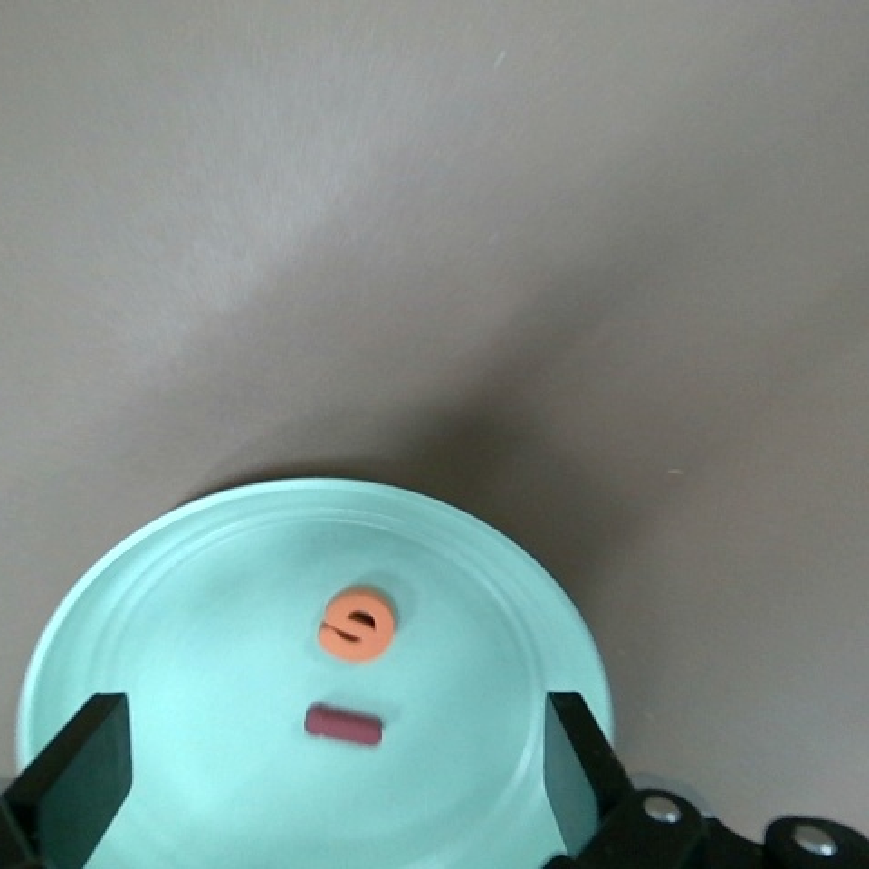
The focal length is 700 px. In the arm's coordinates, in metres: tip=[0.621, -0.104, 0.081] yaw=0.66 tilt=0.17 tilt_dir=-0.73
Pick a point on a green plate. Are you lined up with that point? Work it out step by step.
Green plate: pixel (124, 614)
Spot straight below the gripper: (346, 569)
Error right in the image: about -0.075 m
Error up in the image: about -0.012 m
Image right, in the arm's axes = (cos(yaw), sin(yaw)) = (cos(0.66), sin(0.66)) = (0.790, 0.613)
Image up, in the arm's axes = (-sin(yaw), cos(yaw)) = (-0.613, 0.790)
Move = error right * image right + error up * image up = -0.075 * (0.790, 0.613) + (-0.012) * (-0.613, 0.790) = (-0.052, -0.055) m
Target = tip + move = (0.621, -0.104) + (-0.052, -0.055) = (0.569, -0.159) m
Distance to move = sqrt((-0.052)^2 + (-0.055)^2) = 0.076 m
Lined up (within 0.02 m)? 0.076 >= 0.02, so no
